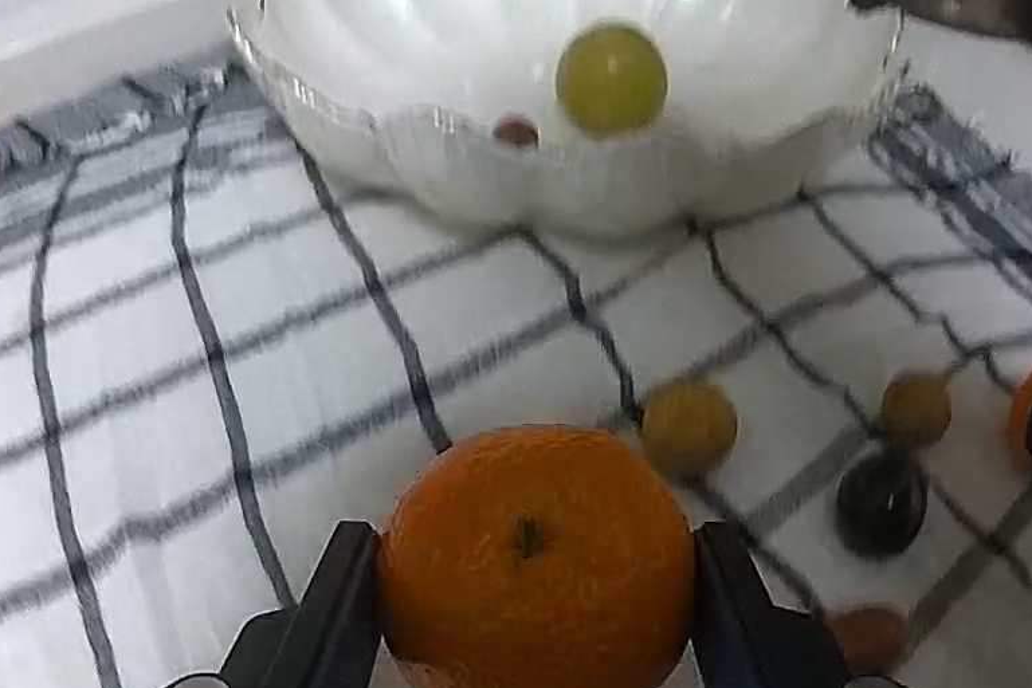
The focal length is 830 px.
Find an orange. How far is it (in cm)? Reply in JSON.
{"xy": [532, 554], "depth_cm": 9.7}
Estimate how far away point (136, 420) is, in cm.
23.3
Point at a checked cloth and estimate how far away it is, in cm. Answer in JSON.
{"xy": [55, 396], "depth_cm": 23.8}
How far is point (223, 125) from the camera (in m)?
0.360
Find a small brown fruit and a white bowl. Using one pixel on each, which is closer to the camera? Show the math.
Small brown fruit: pixel (689, 421), depth ≈ 21.5 cm
White bowl: pixel (420, 34), depth ≈ 39.7 cm
Comparison: 21.5 < 39.7
Closer: small brown fruit
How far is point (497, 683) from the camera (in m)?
0.094
